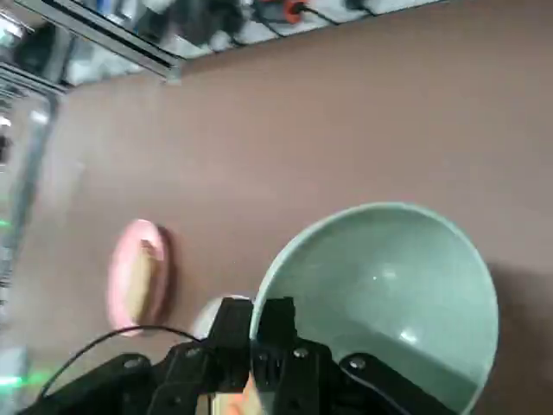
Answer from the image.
Input: Camera distance of point <429, 55>? Use centimetres.
Output: 29.3 cm.
Input: How far back from the lens is point <419, 303>? Use centimetres.
Output: 16.5 cm.
Input: which one closer to camera, point <113, 284> or point <397, 209>?
Output: Point <397, 209>.
Input: So is point <241, 318> further from the camera than 8.5 cm, would you say?
Output: Yes.
Input: Distance from point <397, 209> to point <113, 284>? Use centimetres.
Output: 61.8 cm.
Input: What is the depth value of point <209, 263>? Use centimetres.
Output: 45.7 cm.
Input: How much distance lies between point <209, 263> and point <419, 303>, point to point? Use centimetres.
Output: 33.6 cm.
Input: How much distance separates the camera from point <88, 369>? Use centimetres.
Output: 66.8 cm.
